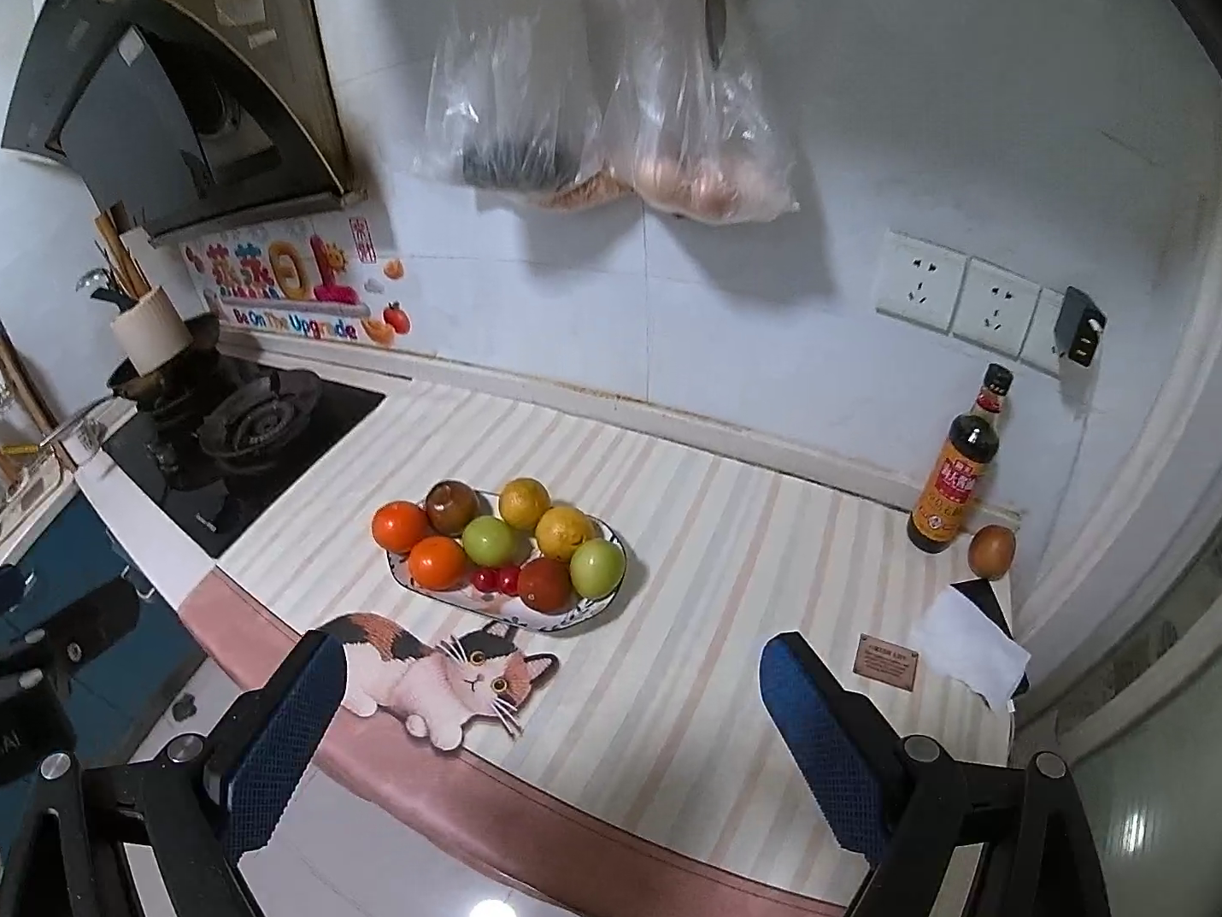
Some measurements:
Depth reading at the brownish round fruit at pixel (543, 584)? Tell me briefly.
About 51.1cm.
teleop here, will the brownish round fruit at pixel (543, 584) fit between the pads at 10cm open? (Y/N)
Y
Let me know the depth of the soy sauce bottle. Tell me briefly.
That's 49.7cm.
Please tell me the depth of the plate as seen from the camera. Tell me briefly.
Close to 54.8cm.
